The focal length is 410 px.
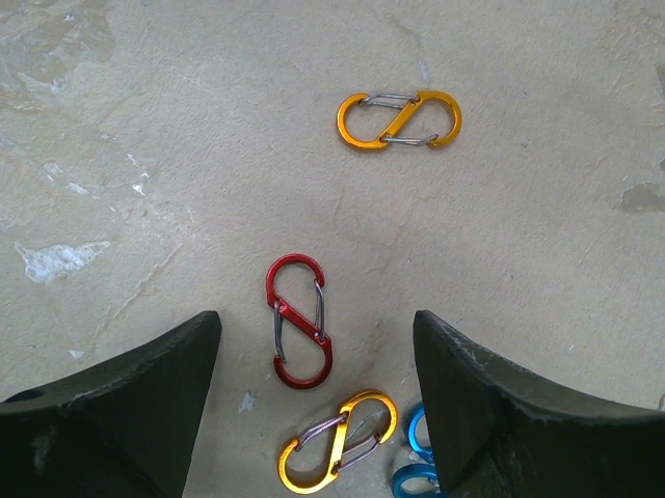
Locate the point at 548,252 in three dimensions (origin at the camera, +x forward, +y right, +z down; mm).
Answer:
(174, 91, 0)

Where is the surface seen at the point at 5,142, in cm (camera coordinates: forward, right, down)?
(14.3, -11.9, -3.9)

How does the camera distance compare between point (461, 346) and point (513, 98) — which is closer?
point (461, 346)

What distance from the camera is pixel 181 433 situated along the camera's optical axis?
110 mm

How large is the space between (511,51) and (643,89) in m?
0.07

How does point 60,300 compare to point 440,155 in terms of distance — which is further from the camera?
point 440,155

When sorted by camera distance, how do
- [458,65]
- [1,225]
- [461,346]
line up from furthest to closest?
[458,65], [1,225], [461,346]

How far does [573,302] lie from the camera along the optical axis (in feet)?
0.57

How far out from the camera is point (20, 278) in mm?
143

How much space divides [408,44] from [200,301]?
0.13m

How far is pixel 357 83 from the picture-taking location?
0.16 meters

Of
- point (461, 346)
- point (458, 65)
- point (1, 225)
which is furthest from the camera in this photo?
point (458, 65)

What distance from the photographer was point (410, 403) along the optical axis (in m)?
0.16

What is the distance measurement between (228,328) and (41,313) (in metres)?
0.07

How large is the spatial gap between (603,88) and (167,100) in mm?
187

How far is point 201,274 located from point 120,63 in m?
0.08

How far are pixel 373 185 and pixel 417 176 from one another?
0.74 inches

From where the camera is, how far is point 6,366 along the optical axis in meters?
0.14

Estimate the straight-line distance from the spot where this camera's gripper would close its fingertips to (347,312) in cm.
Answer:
1.7

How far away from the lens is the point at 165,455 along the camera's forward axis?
10.0 centimetres

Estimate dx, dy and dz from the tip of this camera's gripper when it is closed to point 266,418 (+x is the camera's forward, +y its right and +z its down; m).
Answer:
(0.007, -0.019, 0.039)

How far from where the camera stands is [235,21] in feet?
0.51

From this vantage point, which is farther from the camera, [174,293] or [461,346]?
[174,293]

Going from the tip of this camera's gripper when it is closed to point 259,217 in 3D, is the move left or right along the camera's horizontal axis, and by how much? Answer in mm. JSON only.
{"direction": "left", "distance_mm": 22}

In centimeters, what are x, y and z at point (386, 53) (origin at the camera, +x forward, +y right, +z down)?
(16.5, 2.0, -8.2)

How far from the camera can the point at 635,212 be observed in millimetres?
181

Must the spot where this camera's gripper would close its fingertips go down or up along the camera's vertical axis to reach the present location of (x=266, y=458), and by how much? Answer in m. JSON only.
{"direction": "down", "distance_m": 0.054}
